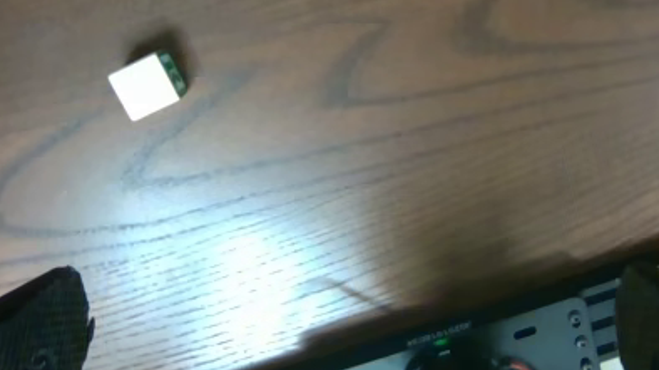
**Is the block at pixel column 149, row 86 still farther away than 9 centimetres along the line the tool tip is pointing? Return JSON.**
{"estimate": true}

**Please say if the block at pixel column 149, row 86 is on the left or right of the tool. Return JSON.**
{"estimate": "left"}

